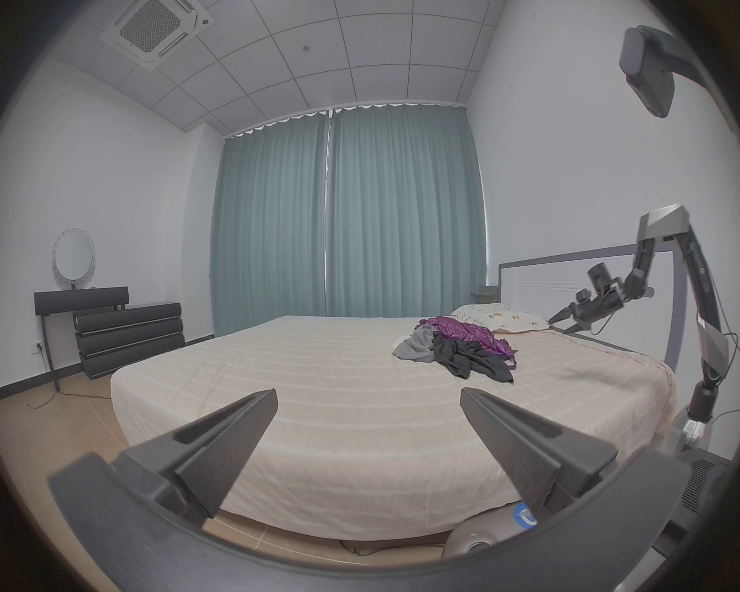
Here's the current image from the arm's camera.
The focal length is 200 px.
<question>Along the viewing direction, how far away is the point at (544,386)? Answer in a sentence.</question>
<answer>The point at (544,386) sits about 0.42 meters away.</answer>
<question>How far is the point at (337,192) from me, looking through this camera? Answer in a sentence.</question>
<answer>The point at (337,192) sits about 1.96 meters away.</answer>
<question>Checking: how far is the point at (250,241) from my camera right now? Tell me briefly.</question>
<answer>2.09 meters.</answer>
